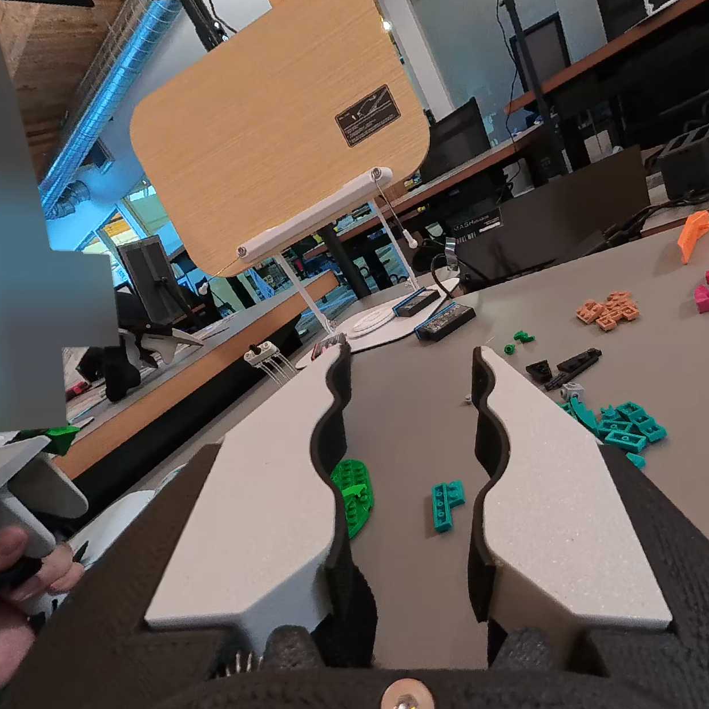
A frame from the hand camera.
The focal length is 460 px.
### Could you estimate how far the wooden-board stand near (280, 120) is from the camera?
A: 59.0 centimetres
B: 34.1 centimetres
A

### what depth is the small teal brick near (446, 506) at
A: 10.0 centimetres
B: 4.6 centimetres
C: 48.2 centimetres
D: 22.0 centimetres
D

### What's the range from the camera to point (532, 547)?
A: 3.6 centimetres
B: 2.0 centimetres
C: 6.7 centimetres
C

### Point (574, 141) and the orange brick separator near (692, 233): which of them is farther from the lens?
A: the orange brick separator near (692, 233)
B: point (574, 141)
B

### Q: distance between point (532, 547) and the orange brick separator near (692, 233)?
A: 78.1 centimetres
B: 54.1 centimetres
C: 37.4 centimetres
C

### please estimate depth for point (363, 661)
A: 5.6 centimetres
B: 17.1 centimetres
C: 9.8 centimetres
B

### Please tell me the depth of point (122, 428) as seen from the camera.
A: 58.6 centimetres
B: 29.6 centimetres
A

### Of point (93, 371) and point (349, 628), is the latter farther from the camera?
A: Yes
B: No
B

